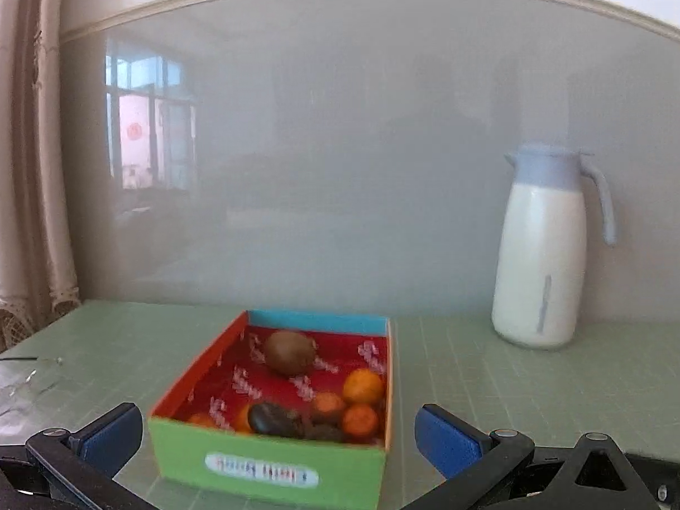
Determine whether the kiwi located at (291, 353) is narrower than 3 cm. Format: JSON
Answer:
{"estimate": false}
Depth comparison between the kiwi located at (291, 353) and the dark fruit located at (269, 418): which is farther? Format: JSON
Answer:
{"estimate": "kiwi"}
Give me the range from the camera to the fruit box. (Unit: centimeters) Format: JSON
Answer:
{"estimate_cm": 25}
